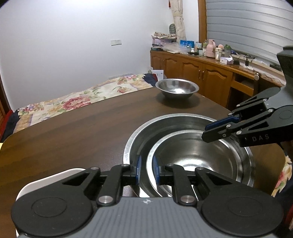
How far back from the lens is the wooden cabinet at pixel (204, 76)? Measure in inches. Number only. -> 55.7
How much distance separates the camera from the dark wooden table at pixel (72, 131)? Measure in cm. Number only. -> 30.5
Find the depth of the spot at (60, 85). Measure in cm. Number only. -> 180.8
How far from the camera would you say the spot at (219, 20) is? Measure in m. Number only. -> 1.350
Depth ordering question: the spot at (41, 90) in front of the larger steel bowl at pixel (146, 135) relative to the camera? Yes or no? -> No.
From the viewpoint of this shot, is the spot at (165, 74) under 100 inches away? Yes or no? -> Yes.
